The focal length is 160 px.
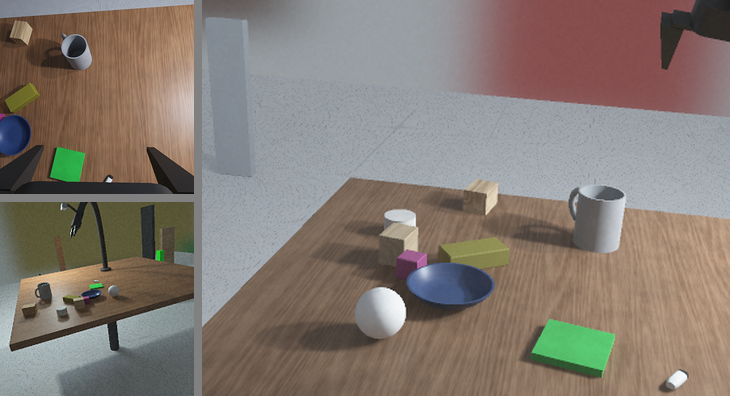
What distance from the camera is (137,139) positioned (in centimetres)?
44.0

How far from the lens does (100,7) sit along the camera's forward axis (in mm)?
1438

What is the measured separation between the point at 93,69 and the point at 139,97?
16.0 cm

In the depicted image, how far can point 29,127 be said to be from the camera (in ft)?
1.499

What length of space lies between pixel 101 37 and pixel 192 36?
0.268 metres

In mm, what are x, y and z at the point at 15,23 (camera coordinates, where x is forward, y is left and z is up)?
(514, 255, 229)

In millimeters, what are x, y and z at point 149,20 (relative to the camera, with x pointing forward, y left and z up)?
(507, -161, 238)

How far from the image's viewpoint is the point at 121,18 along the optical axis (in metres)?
0.519

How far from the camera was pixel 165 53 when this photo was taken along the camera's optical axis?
479 millimetres

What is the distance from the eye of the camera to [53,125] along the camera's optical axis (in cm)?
47.3

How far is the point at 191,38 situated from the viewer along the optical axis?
0.479 m

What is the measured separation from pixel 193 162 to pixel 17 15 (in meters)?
1.739

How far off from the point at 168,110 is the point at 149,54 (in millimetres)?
172

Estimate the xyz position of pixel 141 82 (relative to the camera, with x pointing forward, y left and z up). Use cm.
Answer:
(47.0, -12.7, 4.1)

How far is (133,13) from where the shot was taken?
1.697ft

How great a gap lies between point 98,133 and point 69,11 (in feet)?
4.439

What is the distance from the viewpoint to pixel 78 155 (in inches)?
17.32
